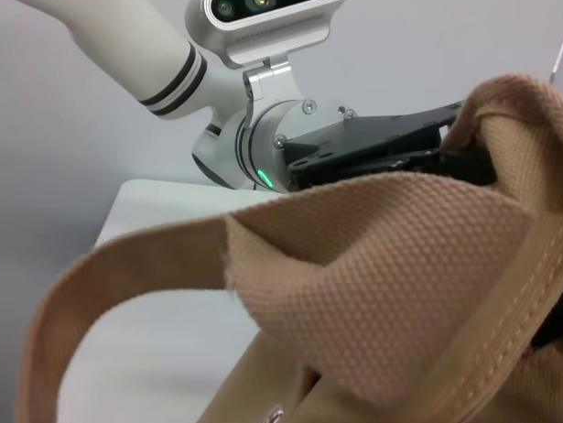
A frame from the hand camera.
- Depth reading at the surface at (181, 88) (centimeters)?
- Around 36.7cm.
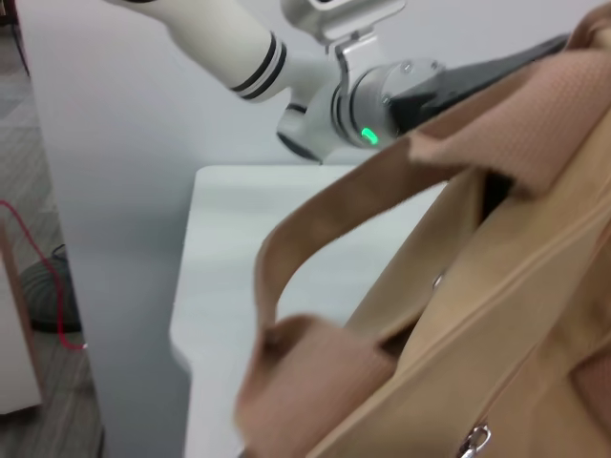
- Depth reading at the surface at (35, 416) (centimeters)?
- Around 153.8cm.
